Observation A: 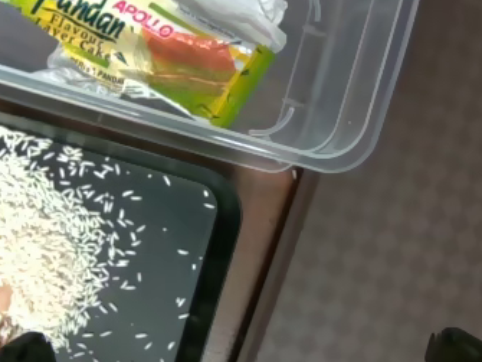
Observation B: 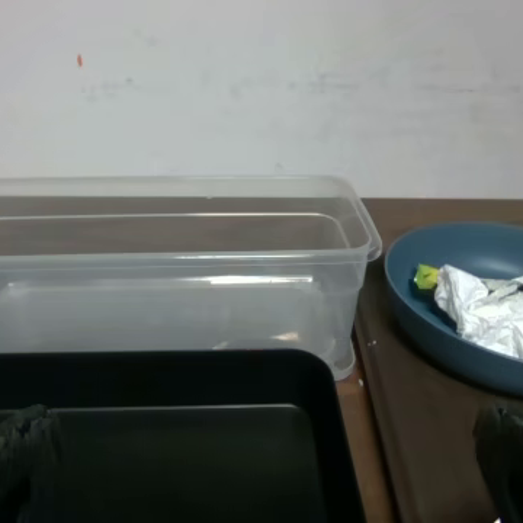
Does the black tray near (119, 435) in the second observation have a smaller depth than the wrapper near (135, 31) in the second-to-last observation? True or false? false
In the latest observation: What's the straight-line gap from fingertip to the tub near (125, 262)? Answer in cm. 20.4
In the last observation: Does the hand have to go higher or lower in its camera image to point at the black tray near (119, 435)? down
